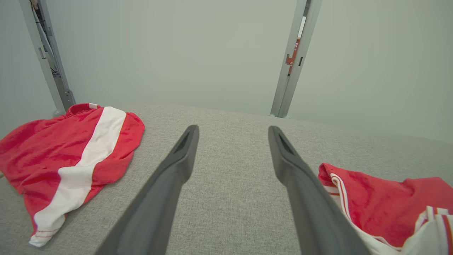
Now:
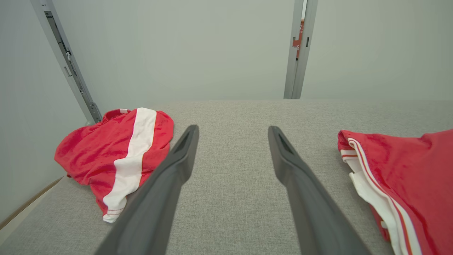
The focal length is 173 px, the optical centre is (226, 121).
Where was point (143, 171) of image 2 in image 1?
[94, 184]
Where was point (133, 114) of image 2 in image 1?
[98, 113]
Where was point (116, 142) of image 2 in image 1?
[69, 145]
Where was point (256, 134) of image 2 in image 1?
[233, 154]
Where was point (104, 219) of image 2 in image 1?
[31, 241]
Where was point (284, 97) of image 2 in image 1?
[271, 113]
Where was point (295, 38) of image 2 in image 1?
[289, 55]
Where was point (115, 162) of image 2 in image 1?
[60, 170]
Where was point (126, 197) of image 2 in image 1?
[64, 215]
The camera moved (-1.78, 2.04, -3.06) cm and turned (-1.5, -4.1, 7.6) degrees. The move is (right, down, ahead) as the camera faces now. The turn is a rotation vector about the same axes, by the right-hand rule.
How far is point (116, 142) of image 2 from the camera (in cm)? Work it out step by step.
Match in image 1: (69, 145)
Lens distortion: too large to triangulate
Depth by eye ~ 29.5 cm
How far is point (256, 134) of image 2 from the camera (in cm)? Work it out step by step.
Match in image 1: (233, 154)
Lens distortion: small
Corrected for the turn = (233, 154) rotated by (1.5, 4.1, -7.6) degrees = (249, 147)
Shift in y = 147 - 134 = 13 px
Pixels from centre = 147 - 121 = 26 px
Depth = (focal length * move down - pixels from centre * move ahead) / shift = (173 * 2.04 - 26 * (-3.06)) / 13 = (352.92 - (-79.56)) / 13 = 432.48 / 13 = 33.3 cm
